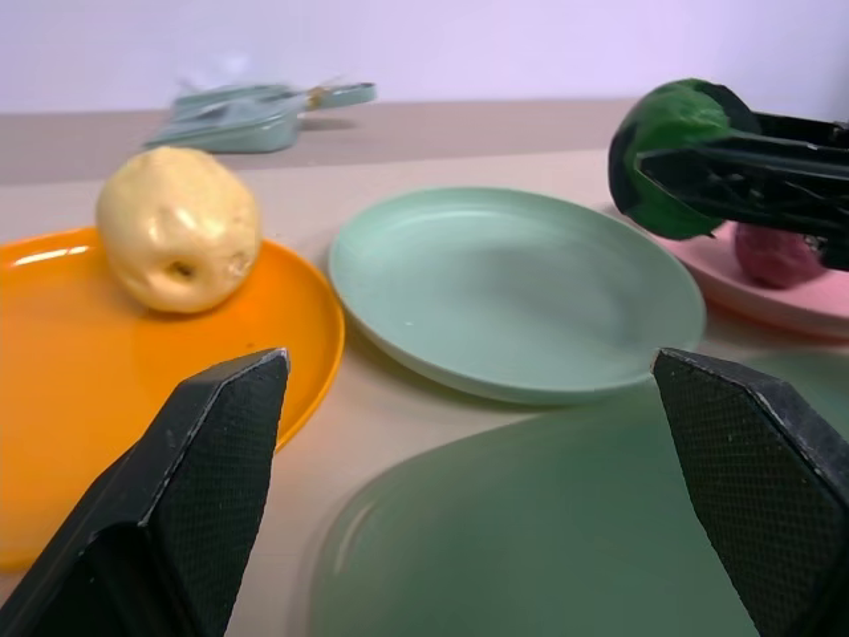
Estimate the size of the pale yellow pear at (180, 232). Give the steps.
True size ≈ 7.0 cm
Endpoints: (118, 170), (236, 288)
Size in the image = √((236 − 118)² + (288 − 170)²) = 167 px
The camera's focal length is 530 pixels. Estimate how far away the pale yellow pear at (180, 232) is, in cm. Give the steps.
Depth = focal length × true size / size in the image = 530 × 7.0 / 167 = 22.2 cm
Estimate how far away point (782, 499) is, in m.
0.066
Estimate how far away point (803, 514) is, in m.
0.063
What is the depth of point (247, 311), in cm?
25.5
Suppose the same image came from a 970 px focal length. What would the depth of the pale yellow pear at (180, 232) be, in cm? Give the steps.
Depth = focal length × true size / size in the image = 970 × 7.0 / 167 = 40.7 cm
